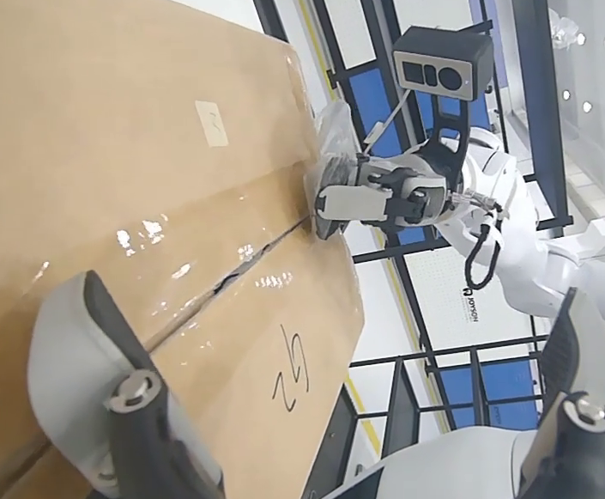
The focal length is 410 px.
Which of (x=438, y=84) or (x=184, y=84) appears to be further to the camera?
(x=438, y=84)

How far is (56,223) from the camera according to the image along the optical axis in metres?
0.116

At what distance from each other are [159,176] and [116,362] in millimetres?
90

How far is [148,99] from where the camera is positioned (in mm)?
163

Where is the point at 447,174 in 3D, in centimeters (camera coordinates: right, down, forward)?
(12.4, -6.4, 34.2)

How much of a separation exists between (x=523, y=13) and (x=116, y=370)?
110.9 centimetres

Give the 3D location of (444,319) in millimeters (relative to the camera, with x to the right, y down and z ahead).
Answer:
(1157, 577, 3233)

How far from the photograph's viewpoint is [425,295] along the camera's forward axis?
318.3 centimetres

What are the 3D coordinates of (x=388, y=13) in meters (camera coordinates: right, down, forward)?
(0.221, -0.614, 1.068)

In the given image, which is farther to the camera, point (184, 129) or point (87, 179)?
point (184, 129)

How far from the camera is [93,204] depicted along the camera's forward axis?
12.8 centimetres

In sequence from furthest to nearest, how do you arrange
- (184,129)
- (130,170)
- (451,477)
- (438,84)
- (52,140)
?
(451,477), (438,84), (184,129), (130,170), (52,140)

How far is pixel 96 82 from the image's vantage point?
14.0 centimetres

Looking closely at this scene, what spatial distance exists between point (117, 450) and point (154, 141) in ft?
0.383

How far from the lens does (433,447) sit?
1.765ft

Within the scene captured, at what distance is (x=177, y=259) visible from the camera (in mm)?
159

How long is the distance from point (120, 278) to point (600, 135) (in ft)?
21.166

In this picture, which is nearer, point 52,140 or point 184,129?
point 52,140

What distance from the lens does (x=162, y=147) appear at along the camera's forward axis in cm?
16.3

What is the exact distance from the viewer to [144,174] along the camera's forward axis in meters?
0.151

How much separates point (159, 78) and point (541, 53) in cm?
94.5

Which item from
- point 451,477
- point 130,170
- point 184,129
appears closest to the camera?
point 130,170

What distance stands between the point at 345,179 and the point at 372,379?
234.5 centimetres
